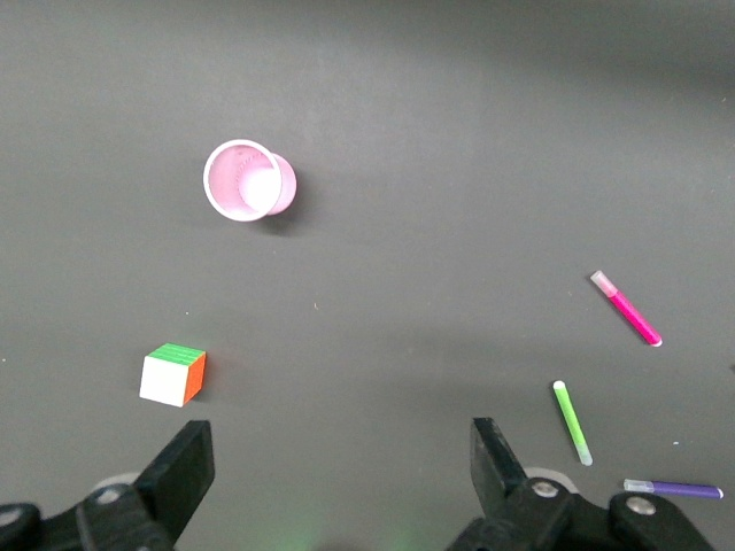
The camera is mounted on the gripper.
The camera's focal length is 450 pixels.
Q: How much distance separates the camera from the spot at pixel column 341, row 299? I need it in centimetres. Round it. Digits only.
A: 62
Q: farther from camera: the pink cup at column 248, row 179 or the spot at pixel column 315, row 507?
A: spot at pixel column 315, row 507
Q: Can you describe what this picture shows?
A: A gray surface holds a pink cup, a puzzle cube and three colored markers, with two black gripper fingers at the bottom edge.
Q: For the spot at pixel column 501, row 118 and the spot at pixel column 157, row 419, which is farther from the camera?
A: spot at pixel column 157, row 419
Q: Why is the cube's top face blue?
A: The cube's top face is actually green, not blue.
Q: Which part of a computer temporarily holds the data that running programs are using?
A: RAM, its main memory
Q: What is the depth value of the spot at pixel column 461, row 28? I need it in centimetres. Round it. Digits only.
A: 55
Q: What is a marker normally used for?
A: Drawing, coloring or writing
